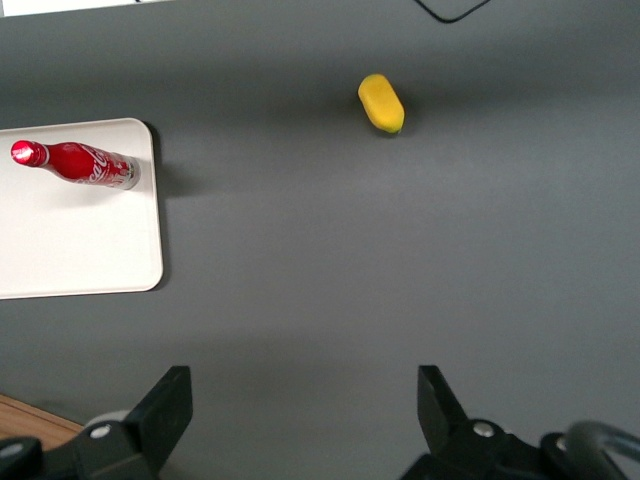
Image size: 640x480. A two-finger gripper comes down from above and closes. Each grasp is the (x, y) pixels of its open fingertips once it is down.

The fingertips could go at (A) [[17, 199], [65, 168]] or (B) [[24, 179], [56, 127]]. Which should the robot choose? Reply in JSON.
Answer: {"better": "B", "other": "slips"}

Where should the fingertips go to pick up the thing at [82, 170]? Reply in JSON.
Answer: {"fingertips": [[19, 170], [66, 138]]}

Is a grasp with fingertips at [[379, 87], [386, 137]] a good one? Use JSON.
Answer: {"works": false, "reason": "finger_hits_object"}

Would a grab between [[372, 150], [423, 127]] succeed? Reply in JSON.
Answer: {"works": false, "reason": "misses"}

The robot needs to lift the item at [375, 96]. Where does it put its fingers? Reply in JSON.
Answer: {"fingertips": [[355, 120], [403, 92]]}

